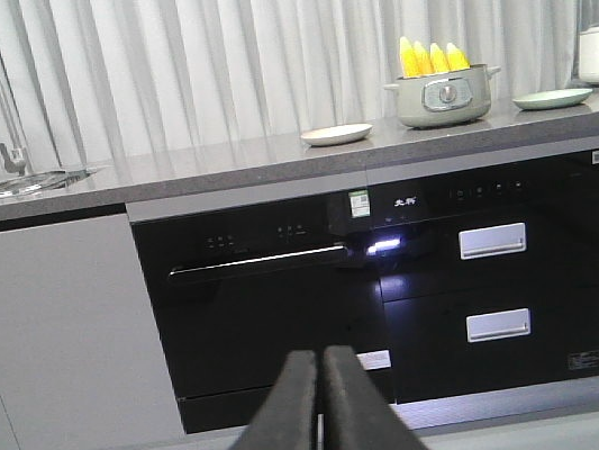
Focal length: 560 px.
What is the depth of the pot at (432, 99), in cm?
140.0
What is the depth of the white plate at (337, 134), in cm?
147.9
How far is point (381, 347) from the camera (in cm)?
150.5
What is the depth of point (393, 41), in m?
1.863
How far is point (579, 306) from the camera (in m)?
1.484
